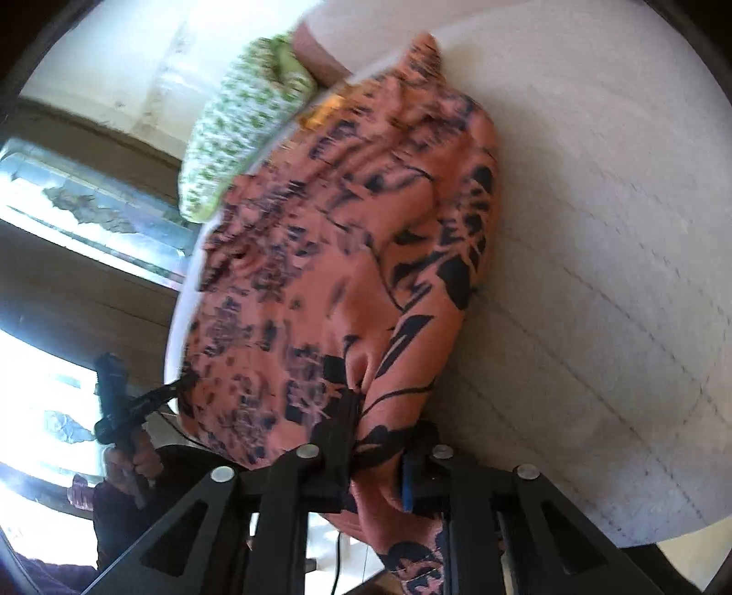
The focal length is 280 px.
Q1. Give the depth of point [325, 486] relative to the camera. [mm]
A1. about 67 mm

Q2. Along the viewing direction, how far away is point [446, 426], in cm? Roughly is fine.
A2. about 13 cm

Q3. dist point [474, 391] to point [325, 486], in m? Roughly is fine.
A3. about 0.09 m

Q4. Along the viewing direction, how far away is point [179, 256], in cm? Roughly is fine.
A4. about 99 cm

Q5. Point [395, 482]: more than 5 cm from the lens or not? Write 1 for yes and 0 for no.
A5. 1

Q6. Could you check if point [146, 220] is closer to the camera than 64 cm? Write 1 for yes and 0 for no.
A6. 0

